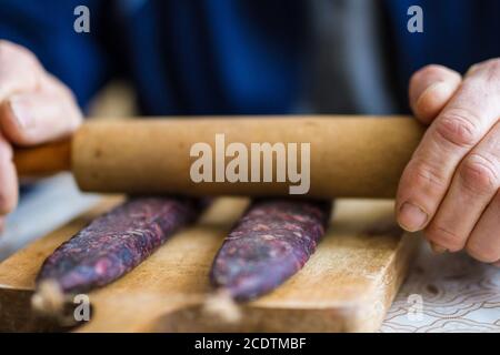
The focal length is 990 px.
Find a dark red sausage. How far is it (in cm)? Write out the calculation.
Pixel: (117, 242)
Opposite edges: (37, 282), (195, 200)
Size in pixels = sqrt((195 - 37)^2 + (282 - 200)^2) = 178 px
Real size: about 8.7 cm
Depth = focal length * real size / size in pixels = 990 * 8.7 / 178 = 48.4 cm
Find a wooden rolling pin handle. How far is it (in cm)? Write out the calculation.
Pixel: (43, 159)
Opposite edges: (15, 164), (70, 153)
Size in pixels = sqrt((70 - 15)^2 + (164 - 153)^2) = 56 px
Real size: about 3.3 cm
Depth = focal length * real size / size in pixels = 990 * 3.3 / 56 = 58.3 cm
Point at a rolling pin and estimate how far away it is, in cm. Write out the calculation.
Pixel: (171, 159)
Opposite edges: (15, 159), (411, 152)
Size in pixels = sqrt((411 - 15)^2 + (159 - 152)^2) = 396 px
Real size: about 22.2 cm
Depth = focal length * real size / size in pixels = 990 * 22.2 / 396 = 55.5 cm
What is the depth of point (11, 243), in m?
0.592
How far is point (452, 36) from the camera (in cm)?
72.0
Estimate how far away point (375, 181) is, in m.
0.532
